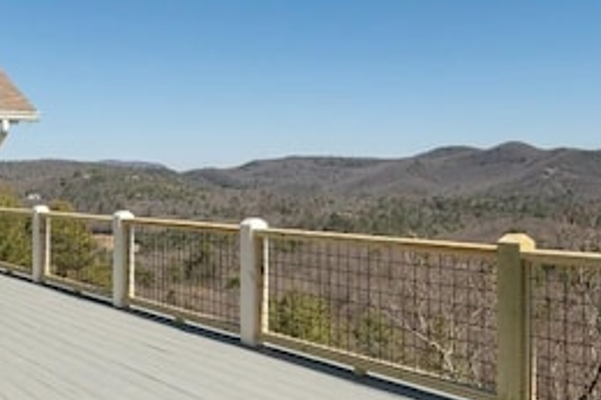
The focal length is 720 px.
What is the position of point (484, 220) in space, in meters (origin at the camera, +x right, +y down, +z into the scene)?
(3.56, 0.39, 13.64)

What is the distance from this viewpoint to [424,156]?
21309 millimetres

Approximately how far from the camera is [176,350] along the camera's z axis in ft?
18.8

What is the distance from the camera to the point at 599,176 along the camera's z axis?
1516 cm

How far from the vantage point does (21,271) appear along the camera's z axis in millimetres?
10532

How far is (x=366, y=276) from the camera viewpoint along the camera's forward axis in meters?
5.46

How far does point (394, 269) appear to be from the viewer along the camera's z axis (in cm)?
534

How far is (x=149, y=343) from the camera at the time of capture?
601 centimetres

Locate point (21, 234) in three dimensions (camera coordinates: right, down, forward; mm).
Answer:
(-6971, 851, 18908)

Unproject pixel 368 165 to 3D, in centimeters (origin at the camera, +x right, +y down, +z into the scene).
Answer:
(209, -105, 2135)

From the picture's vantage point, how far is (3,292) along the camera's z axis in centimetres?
884

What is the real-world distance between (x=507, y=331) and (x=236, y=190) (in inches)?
622

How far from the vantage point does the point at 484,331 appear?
17.3 ft

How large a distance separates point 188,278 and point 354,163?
1486cm

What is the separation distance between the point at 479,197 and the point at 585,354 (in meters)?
6.48
